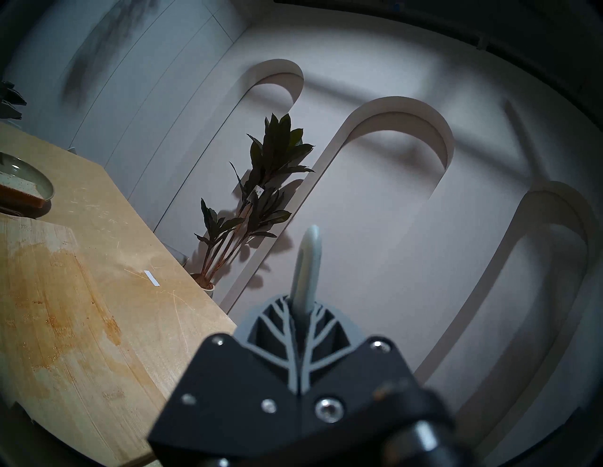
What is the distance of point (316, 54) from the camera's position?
6.177ft

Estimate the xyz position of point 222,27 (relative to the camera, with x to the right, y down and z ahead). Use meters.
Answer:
(-0.785, -2.138, 2.017)

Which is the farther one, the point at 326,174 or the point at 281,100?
the point at 281,100

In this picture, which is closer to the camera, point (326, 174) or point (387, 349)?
point (387, 349)

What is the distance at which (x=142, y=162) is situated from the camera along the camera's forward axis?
2.26 meters

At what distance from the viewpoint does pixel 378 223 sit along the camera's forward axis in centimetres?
163.0

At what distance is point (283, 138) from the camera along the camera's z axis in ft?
4.77

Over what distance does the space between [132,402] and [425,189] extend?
1.81 m

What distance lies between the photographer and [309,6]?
206.2 centimetres

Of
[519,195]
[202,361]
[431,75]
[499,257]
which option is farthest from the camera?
[431,75]

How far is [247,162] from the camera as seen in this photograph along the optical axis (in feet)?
6.90

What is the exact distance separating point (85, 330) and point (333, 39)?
8.402 feet

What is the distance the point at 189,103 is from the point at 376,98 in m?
1.92

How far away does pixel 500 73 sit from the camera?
1328 millimetres

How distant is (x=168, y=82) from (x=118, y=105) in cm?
53.5

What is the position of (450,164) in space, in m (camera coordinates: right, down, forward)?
(0.973, -0.437, 1.362)

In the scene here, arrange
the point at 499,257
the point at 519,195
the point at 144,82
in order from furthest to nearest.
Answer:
the point at 144,82, the point at 499,257, the point at 519,195

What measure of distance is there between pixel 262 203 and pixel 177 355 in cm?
142.0

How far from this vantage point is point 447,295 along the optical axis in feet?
4.05

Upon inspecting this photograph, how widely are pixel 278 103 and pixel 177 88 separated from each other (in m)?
1.05

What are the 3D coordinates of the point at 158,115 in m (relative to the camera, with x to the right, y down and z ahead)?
(-1.417, -1.197, 2.119)

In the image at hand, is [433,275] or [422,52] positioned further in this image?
[422,52]

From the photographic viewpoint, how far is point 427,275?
1.29 m
